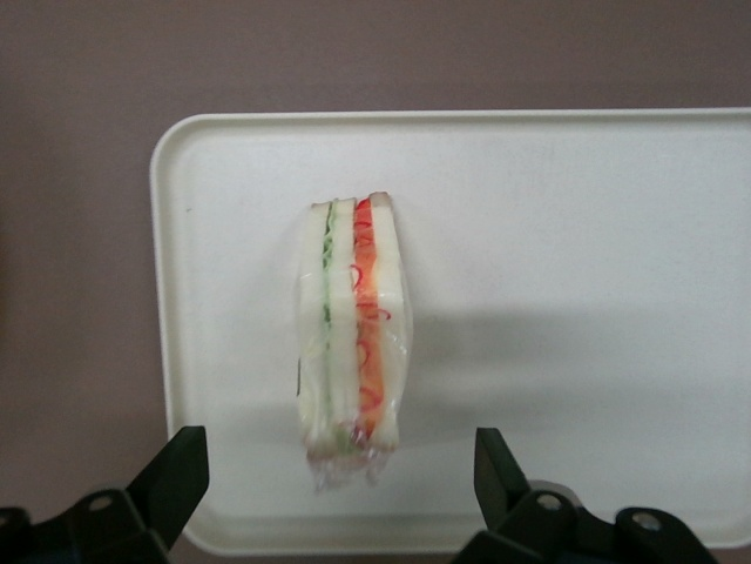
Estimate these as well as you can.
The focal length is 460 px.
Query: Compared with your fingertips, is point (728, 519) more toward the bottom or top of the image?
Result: bottom
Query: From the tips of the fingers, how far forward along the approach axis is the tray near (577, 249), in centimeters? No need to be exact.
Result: 12 cm
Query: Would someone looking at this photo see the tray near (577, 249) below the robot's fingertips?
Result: no
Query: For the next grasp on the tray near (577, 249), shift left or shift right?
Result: right
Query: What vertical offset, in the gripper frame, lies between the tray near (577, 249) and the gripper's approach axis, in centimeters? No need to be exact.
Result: 6 cm up
